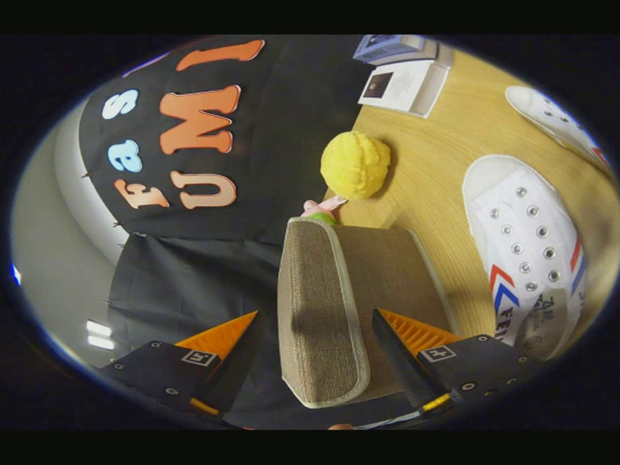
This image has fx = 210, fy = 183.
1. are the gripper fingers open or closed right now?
The gripper fingers are open, with a gap between them.
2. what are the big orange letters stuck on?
They're on the black sheet on the left side of the view.
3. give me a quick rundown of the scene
Fisheye view of a wooden surface next to black sheeting with colorful letters on it, including UMI. On or by the wood there's a brown fabric-covered box-like item, a yellow round object, a pair of white sneakers with red and blue marks, and a white and grey item at the top. Two orange-and-black gripper fingers come in from the bottom.
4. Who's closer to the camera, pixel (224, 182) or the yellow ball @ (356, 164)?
the yellow ball @ (356, 164)
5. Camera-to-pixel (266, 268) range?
about 123 cm
